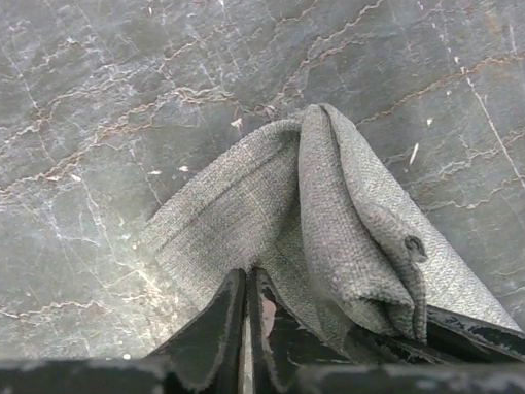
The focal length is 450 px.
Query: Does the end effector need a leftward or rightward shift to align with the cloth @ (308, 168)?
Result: right
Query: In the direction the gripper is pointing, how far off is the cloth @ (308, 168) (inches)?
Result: 0.4
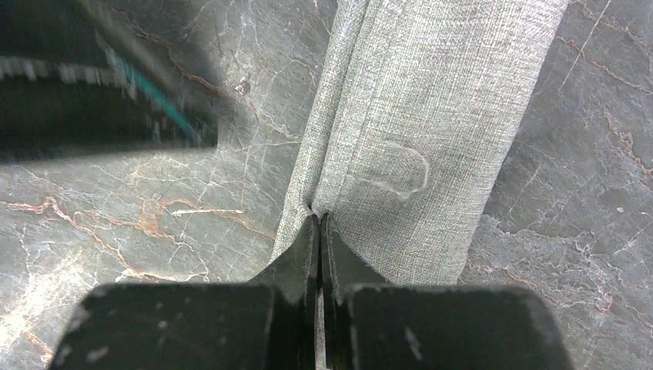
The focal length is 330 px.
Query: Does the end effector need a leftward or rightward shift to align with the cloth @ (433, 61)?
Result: right
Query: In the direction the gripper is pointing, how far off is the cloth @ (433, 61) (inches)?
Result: 1.5
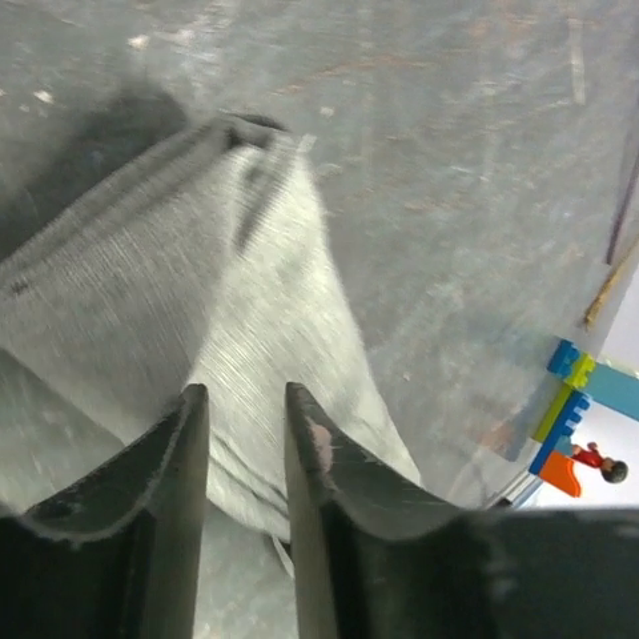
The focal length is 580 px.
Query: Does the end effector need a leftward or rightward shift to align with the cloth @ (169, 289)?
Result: left
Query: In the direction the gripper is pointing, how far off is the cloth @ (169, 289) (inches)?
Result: 0.7
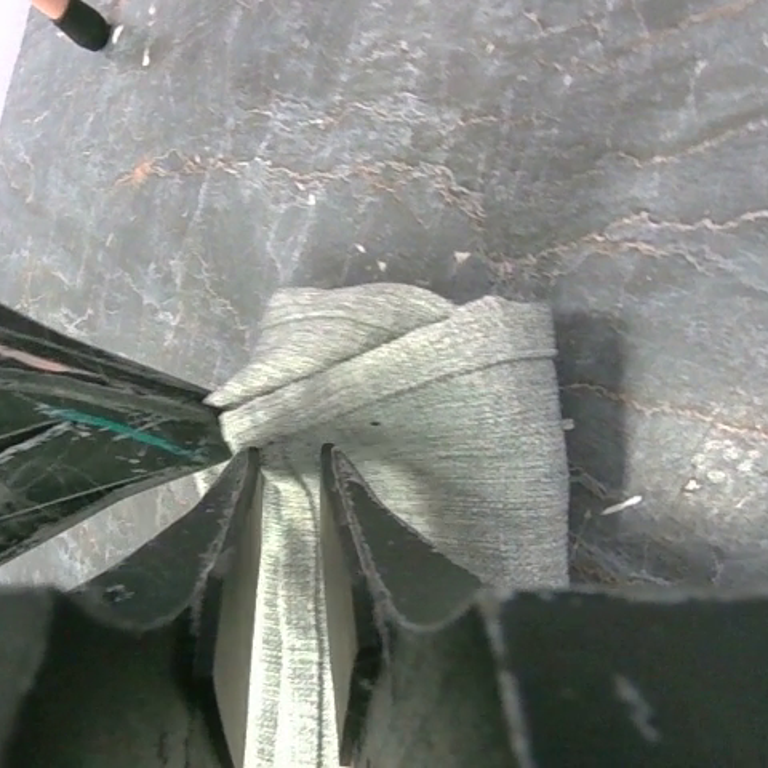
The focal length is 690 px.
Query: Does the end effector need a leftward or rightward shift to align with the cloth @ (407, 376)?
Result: right
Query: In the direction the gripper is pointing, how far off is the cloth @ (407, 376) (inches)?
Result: 0.4
